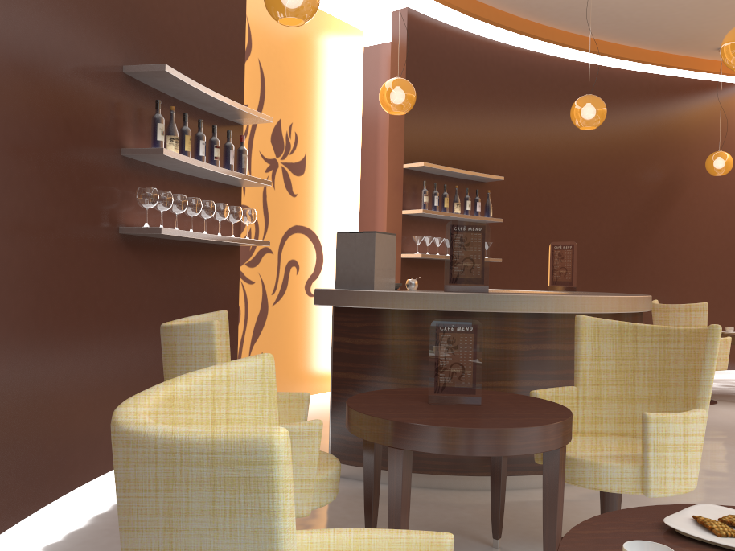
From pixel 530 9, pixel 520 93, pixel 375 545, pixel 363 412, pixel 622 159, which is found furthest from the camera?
pixel 622 159

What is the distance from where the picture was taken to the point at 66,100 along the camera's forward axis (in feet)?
10.8

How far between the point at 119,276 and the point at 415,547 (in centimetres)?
290

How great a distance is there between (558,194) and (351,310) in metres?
5.00

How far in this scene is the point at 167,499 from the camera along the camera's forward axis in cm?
75

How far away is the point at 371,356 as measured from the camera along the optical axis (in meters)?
4.04

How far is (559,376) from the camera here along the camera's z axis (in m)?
4.06

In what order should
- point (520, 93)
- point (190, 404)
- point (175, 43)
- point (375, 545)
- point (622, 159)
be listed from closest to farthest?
point (190, 404) < point (375, 545) < point (175, 43) < point (520, 93) < point (622, 159)

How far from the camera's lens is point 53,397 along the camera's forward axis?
10.6 ft

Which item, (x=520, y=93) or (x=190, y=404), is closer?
(x=190, y=404)

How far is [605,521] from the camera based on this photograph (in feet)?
4.84

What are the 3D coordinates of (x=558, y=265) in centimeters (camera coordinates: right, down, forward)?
(160, -8, 602)

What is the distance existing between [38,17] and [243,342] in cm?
363

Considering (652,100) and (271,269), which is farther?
(652,100)

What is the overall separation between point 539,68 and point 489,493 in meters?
5.73

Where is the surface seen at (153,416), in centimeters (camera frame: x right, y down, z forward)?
(-31, 20, 102)

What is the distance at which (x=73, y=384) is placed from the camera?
341cm

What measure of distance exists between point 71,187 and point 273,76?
348 cm

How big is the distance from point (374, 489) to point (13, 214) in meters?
1.88

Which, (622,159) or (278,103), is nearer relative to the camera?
(278,103)

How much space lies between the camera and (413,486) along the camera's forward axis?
4005 millimetres

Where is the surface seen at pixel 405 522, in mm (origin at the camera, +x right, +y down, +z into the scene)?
(132, 854, 2466)

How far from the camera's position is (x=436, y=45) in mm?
7245
